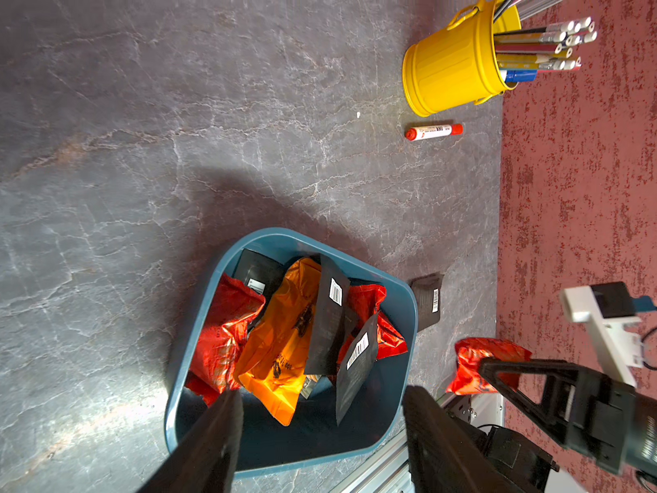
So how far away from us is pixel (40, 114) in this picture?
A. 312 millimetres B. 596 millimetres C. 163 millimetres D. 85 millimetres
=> C
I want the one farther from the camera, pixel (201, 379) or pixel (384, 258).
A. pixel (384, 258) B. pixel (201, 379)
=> A
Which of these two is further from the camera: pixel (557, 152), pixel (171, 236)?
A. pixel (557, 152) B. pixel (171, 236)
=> A
